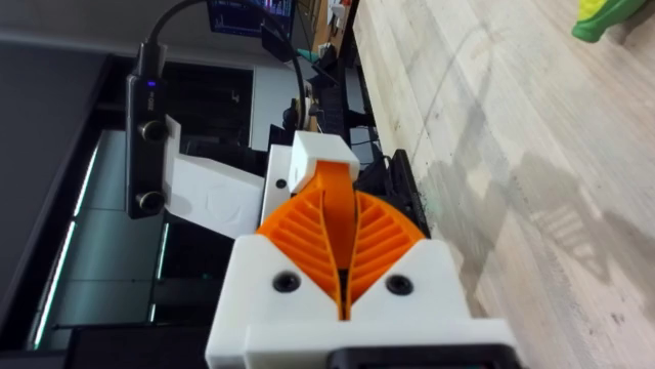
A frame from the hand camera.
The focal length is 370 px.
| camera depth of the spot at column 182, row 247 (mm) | 2925 |
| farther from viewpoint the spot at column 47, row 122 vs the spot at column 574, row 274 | spot at column 47, row 122 |
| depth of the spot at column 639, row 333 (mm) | 196 |
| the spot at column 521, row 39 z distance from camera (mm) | 295 |
